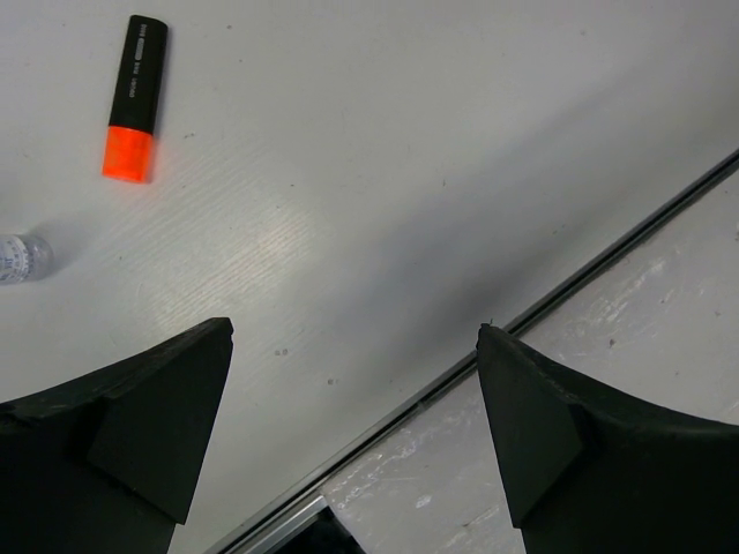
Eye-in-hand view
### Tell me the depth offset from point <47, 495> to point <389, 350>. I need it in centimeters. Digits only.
25.8

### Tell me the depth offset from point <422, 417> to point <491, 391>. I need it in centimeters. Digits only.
-19.6

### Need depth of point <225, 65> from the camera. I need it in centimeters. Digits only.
30.1

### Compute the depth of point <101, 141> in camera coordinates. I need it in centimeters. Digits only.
29.9

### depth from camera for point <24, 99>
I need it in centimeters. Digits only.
29.4

